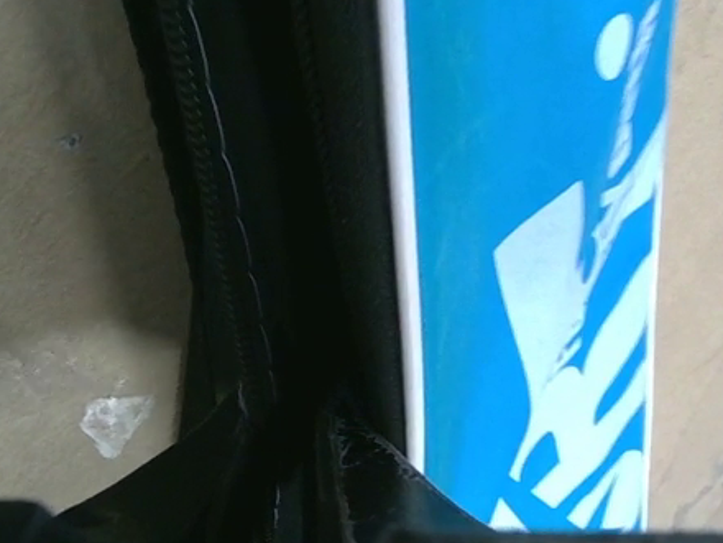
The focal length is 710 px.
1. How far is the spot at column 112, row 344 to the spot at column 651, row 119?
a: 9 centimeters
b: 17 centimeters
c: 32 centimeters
b: 17 centimeters
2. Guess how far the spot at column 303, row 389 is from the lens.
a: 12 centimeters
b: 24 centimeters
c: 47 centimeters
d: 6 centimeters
a: 12 centimeters
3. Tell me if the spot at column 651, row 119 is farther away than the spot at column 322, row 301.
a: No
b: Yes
b: Yes
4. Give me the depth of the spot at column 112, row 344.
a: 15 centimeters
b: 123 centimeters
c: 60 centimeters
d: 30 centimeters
a: 15 centimeters
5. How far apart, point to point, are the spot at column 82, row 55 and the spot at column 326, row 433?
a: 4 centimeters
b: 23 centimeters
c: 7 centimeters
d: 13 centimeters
c: 7 centimeters
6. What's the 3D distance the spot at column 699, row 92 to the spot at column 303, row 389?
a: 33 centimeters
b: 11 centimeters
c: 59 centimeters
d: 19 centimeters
d: 19 centimeters
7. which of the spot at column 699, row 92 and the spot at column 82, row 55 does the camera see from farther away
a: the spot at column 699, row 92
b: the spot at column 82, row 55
a: the spot at column 699, row 92
